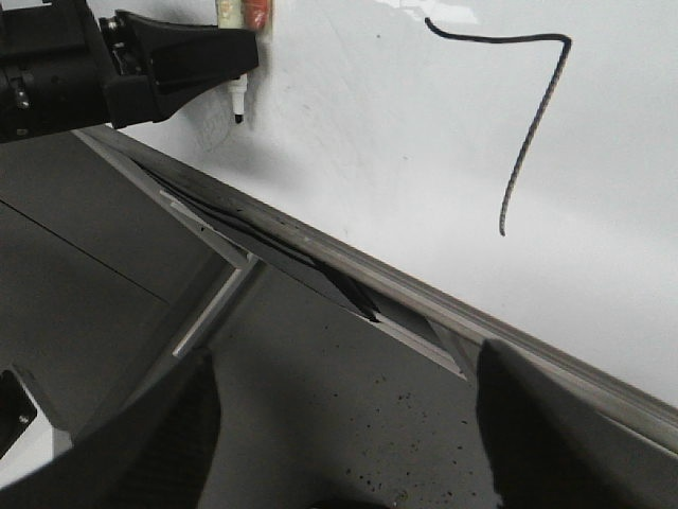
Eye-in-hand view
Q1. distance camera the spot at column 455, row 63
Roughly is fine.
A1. 24 cm

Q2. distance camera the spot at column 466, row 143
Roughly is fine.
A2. 25 cm

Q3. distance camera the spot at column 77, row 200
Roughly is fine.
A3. 110 cm

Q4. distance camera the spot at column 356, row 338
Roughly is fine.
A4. 125 cm

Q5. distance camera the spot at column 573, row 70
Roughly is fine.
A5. 21 cm

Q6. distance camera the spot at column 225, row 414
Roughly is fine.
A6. 129 cm

